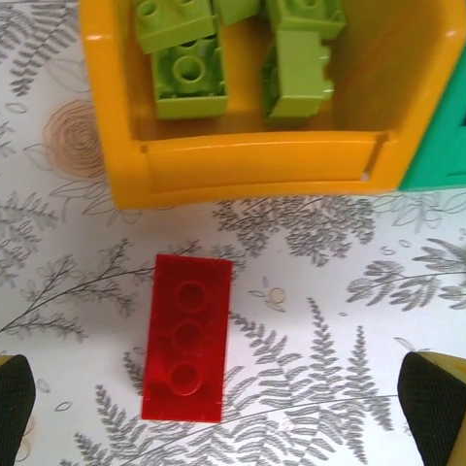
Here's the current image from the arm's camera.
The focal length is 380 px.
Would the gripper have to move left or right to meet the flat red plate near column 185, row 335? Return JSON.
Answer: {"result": "left"}
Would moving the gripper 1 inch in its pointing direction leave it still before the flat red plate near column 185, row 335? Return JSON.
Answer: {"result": true}
